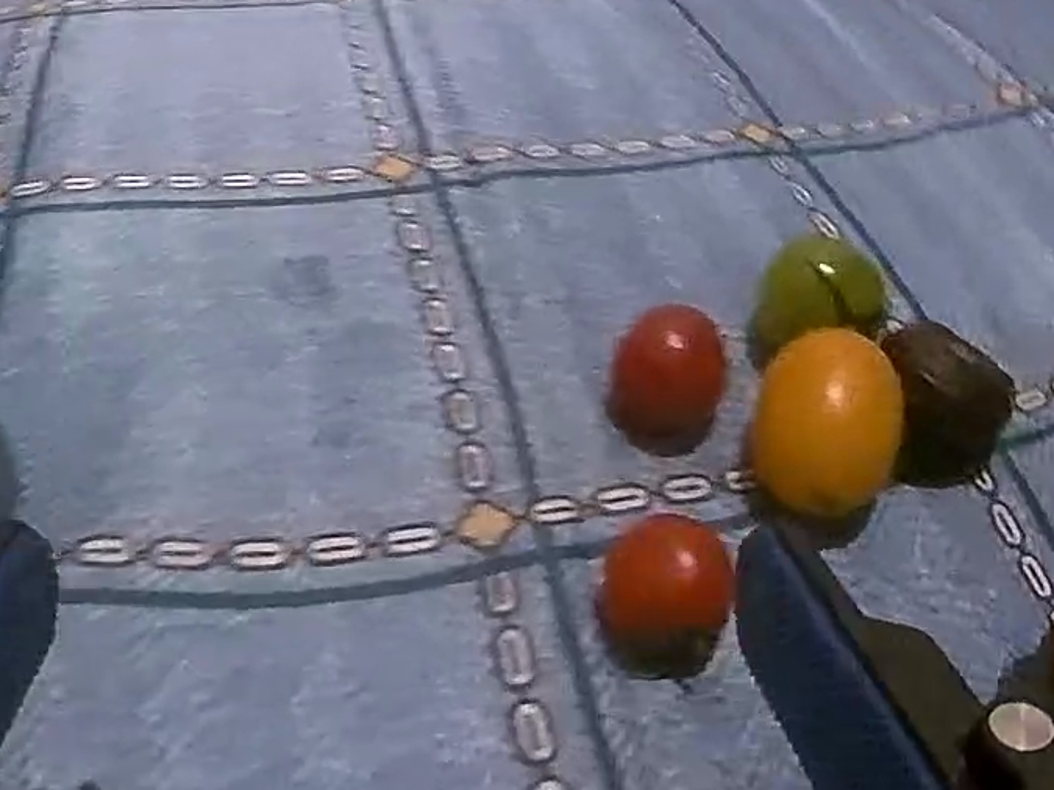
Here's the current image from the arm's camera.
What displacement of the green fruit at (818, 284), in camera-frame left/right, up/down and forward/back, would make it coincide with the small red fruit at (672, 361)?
4.1 centimetres left / 1.7 centimetres down / 1.0 centimetres back
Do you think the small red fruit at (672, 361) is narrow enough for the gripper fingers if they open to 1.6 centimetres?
nope
